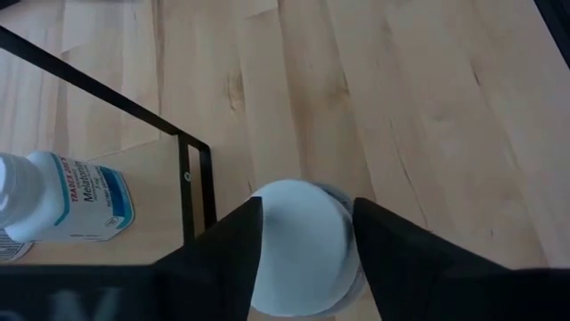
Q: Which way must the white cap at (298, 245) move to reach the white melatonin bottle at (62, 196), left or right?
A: Left.
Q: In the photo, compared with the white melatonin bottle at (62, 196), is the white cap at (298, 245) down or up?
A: Down.
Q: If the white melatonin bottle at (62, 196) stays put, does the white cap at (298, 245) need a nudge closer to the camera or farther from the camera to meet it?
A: Farther.
